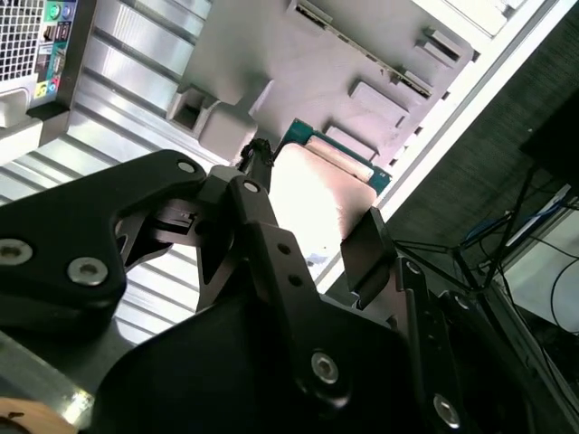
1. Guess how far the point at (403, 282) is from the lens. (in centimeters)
10.9 cm
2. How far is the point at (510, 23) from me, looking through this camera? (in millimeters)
304 mm
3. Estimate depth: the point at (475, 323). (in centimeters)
10.6 cm
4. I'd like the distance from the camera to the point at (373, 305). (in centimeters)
12.1 cm
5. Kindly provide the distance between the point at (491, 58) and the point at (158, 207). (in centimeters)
33.9 cm
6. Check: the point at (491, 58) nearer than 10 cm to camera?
No
